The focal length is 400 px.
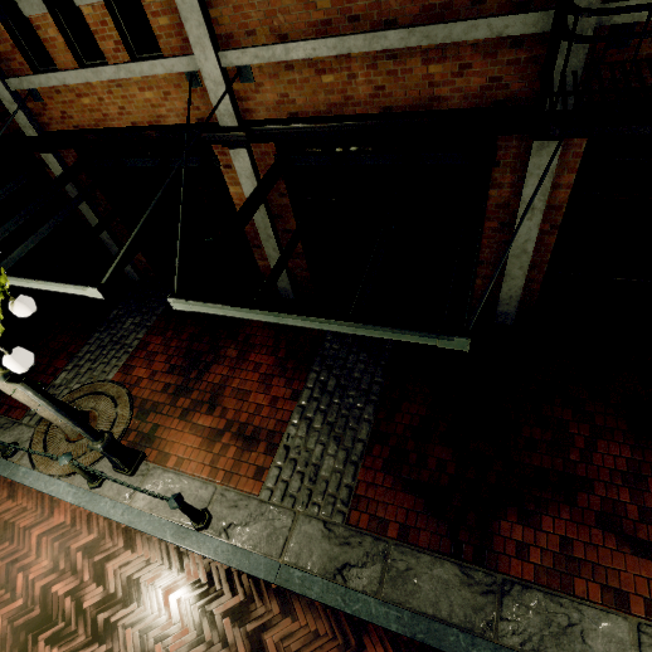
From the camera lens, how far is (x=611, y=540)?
4.62m

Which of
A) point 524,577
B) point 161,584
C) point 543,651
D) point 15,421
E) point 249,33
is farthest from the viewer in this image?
point 15,421

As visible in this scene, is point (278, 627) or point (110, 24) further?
point (110, 24)

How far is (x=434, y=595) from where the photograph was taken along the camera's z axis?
452 cm

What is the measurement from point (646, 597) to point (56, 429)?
8.62 m

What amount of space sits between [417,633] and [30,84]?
30.2 feet

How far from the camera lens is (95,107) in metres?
6.29

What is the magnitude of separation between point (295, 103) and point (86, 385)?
6182 millimetres

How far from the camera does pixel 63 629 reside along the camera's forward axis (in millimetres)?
5006

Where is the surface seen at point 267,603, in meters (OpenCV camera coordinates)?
(-0.73, 3.41, 4.84)

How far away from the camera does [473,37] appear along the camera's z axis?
13.6 feet

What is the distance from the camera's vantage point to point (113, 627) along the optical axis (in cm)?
493

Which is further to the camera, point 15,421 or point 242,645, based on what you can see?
point 15,421

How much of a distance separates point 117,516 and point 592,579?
6.08m

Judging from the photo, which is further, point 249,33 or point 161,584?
point 161,584

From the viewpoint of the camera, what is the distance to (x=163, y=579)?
17.1ft

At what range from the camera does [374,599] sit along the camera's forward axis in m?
4.57

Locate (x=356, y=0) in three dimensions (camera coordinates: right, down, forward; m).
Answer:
(0.31, -3.36, 4.26)

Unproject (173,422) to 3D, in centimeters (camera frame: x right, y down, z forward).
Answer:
(-258, 163, 666)

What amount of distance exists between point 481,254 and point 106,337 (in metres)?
7.36

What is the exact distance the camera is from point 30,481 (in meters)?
6.33

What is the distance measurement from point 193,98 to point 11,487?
22.3 ft

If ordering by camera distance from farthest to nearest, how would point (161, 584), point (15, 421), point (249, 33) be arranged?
point (15, 421) > point (161, 584) > point (249, 33)
